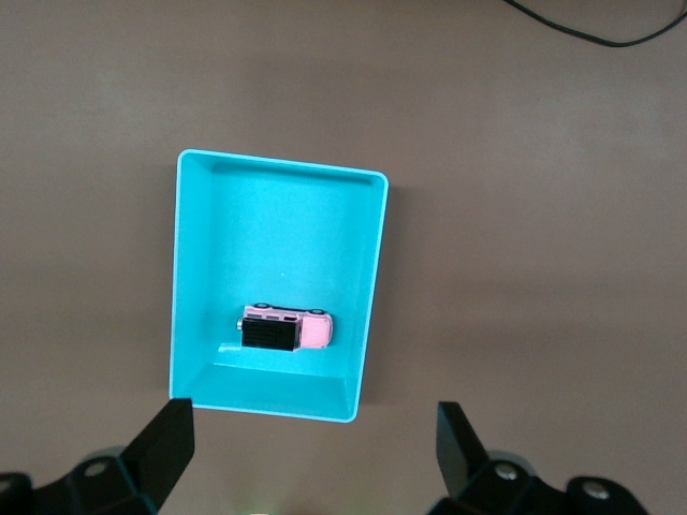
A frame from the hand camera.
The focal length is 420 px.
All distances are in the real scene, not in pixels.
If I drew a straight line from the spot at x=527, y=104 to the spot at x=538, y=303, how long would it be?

259mm

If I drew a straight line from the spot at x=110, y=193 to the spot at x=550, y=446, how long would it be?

701mm

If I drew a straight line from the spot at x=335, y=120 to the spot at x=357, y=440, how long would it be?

445mm

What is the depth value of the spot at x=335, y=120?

514mm from the camera.

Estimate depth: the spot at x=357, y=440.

About 602mm.

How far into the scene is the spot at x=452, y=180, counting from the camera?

It's about 528mm away.

